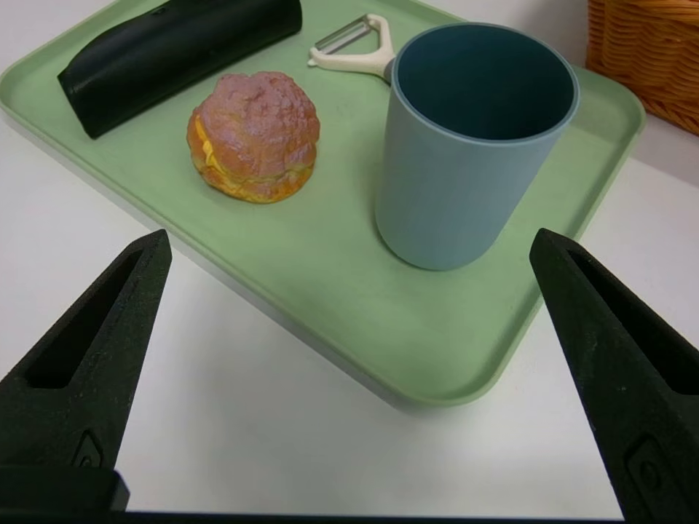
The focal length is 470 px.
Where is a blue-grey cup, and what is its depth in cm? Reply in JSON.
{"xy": [483, 100], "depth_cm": 22.5}
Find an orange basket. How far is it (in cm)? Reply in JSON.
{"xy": [681, 48], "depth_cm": 26.6}
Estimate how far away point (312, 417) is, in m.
0.224
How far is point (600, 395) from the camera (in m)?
0.088
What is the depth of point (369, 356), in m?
0.235
